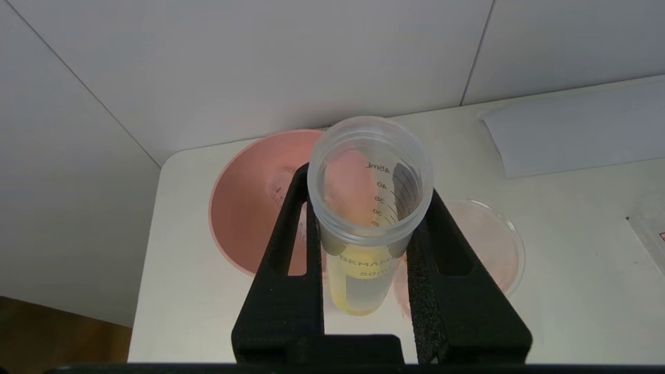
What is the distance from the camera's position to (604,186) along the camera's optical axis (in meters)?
0.34

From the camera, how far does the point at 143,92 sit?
1.116 ft

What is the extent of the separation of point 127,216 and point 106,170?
4.40 inches

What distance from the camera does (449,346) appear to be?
63 mm

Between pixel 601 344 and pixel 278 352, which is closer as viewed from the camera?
pixel 278 352

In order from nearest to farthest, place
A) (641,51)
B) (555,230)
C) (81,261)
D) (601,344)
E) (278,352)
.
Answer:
(278,352), (601,344), (555,230), (641,51), (81,261)

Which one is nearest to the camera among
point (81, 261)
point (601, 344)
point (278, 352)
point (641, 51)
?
point (278, 352)

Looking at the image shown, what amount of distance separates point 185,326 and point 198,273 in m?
0.05

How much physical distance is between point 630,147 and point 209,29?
0.45 meters

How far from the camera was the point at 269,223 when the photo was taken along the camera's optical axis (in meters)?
0.35

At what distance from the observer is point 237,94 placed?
36.1cm

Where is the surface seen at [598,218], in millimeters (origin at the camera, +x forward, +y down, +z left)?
(329, 34, -267)

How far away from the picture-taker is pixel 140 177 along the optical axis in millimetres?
449

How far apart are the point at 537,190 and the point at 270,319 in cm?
36.6

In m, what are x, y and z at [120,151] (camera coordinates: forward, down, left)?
(0.403, -0.040, 0.253)

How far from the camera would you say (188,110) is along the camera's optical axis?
0.37 m

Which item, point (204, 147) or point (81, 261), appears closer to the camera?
point (204, 147)

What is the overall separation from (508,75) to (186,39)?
13.82 inches

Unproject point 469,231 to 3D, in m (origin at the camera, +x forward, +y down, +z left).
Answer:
(0.249, 0.035, -0.105)

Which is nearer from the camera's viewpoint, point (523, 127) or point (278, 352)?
point (278, 352)

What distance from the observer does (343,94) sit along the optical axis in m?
0.38

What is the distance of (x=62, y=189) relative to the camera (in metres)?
0.44

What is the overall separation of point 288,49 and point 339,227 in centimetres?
27.8
